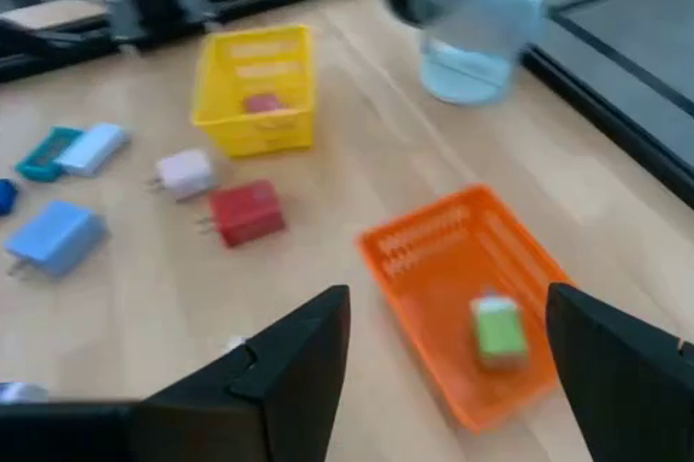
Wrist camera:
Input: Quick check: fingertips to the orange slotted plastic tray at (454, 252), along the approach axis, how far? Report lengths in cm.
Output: That'd be 25.7cm.
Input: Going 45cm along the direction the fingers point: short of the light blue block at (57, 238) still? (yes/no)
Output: No.
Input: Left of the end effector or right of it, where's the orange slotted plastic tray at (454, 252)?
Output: Pretty sure it's right.
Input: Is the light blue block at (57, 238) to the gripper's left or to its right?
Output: My answer: left.
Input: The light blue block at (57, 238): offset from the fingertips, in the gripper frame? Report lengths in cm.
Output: It's 30.1cm to the left, 8.5cm down and 25.2cm forward.
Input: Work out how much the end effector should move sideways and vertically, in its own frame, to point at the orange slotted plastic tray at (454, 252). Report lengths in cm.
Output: Shift 2.6cm to the right and 10.0cm down.
